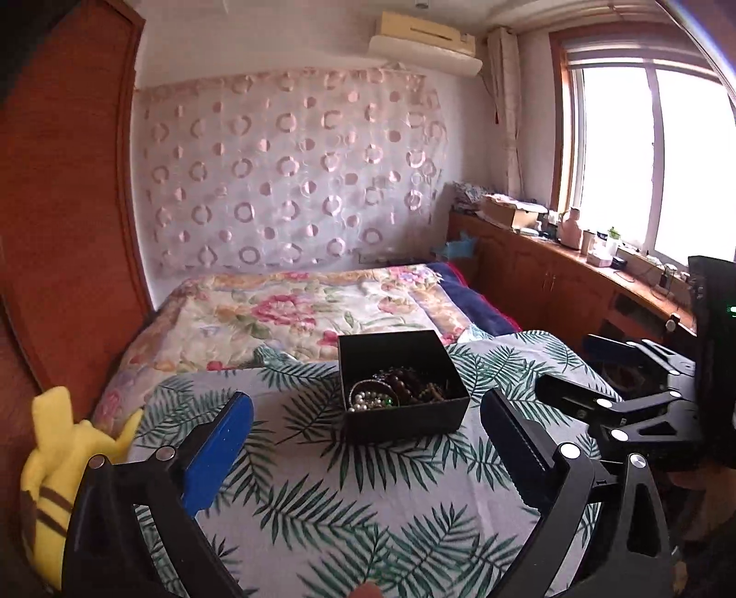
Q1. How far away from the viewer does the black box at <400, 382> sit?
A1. 319 mm

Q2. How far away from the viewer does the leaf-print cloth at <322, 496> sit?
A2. 219 mm

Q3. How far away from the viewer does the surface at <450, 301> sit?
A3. 1216 mm

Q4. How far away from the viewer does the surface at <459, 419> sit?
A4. 275 mm

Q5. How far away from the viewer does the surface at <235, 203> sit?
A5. 1722 mm

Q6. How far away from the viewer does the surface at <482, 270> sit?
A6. 1886 mm

